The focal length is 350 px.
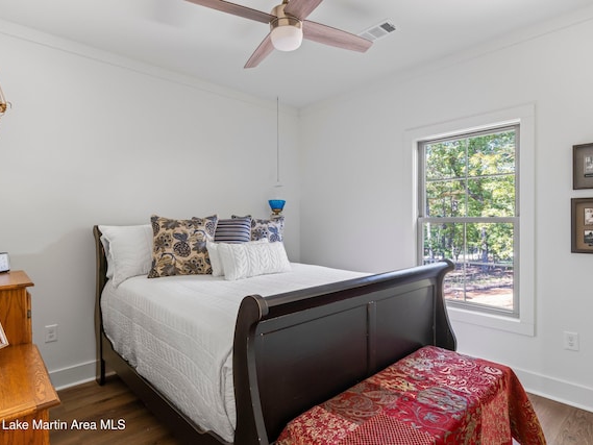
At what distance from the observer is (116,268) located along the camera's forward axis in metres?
2.50

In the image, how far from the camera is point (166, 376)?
180cm

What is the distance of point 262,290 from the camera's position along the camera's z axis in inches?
81.2

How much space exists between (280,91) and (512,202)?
242 cm

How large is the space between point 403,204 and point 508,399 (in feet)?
6.03

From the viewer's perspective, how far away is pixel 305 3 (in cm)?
160

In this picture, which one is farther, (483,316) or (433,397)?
(483,316)

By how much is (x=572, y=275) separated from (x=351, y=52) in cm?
229

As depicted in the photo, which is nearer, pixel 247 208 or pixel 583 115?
pixel 583 115

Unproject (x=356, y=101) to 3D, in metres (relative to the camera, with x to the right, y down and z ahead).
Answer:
(0.63, -1.26, 3.61)

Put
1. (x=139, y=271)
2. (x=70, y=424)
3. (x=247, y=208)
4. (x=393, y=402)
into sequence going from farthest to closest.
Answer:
(x=247, y=208), (x=139, y=271), (x=70, y=424), (x=393, y=402)

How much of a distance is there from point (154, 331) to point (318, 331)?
984mm

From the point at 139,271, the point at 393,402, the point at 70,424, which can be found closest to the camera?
the point at 393,402

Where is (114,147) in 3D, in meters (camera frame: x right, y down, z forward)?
(-1.50, -0.62, 2.84)

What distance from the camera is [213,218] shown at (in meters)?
2.86

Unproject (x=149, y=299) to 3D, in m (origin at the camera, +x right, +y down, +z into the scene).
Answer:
(-0.88, 0.46, 2.05)

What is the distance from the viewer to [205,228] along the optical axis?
9.02 ft

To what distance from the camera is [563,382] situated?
7.80ft

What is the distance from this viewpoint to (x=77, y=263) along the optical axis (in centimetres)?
268

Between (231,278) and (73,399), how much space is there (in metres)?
1.41

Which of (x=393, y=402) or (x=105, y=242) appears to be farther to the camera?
(x=105, y=242)

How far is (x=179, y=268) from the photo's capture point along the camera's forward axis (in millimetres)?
2527

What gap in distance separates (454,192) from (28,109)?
3.40m
